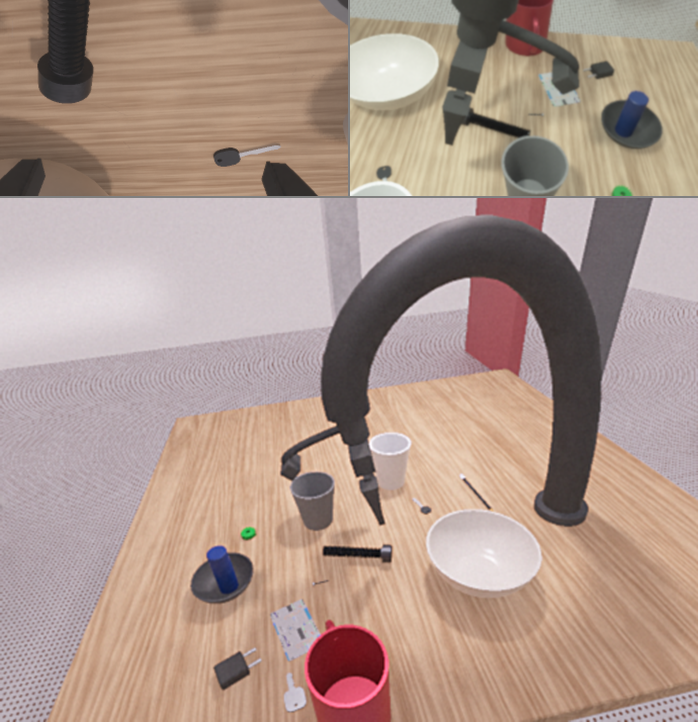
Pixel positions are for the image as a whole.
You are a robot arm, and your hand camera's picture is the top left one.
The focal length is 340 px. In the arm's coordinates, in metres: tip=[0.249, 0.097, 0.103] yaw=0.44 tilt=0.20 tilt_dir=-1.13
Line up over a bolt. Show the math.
Bolt: pixel (67, 27)
Spot straight below the gripper: (155, 55)
Gap right in the picture ≈ -0.042 m
Gap up in the picture ≈ 0.032 m
Picture right, in the arm's axes = (cos(yaw), sin(yaw)) = (cos(0.44), sin(0.44)) = (0.905, 0.426)
Picture up, in the arm's axes = (-sin(yaw), cos(yaw)) = (-0.426, 0.905)
Move = gap right × picture right + gap up × picture up = -0.042 × (0.905, 0.426) + 0.032 × (-0.426, 0.905) = (-0.052, 0.011) m
New position = tip + move = (0.249, 0.097) + (-0.052, 0.011) = (0.197, 0.108) m
Distance to move = √((-0.052)² + 0.011²) = 0.053 m
Lined up before moving (within 0.02 m)? 0.053 ≥ 0.02, so no
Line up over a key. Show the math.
Key: pixel (236, 156)
Spot straight below the gripper: (155, 55)
Gap right in the picture ≈ 0.067 m
Gap up in the picture ≈ -0.095 m
Picture right, in the arm's axes = (cos(yaw), sin(yaw)) = (cos(0.44), sin(0.44)) = (0.905, 0.426)
Picture up, in the arm's axes = (-sin(yaw), cos(yaw)) = (-0.426, 0.905)
Move = gap right × picture right + gap up × picture up = 0.067 × (0.905, 0.426) + (-0.095) × (-0.426, 0.905) = (0.101, -0.057) m
New position = tip + move = (0.249, 0.097) + (0.101, -0.057) = (0.350, 0.040) m
Distance to move = √(0.101² + (-0.057)²) = 0.116 m
Lined up before moving (within 0.02 m)? 0.116 ≥ 0.02, so no
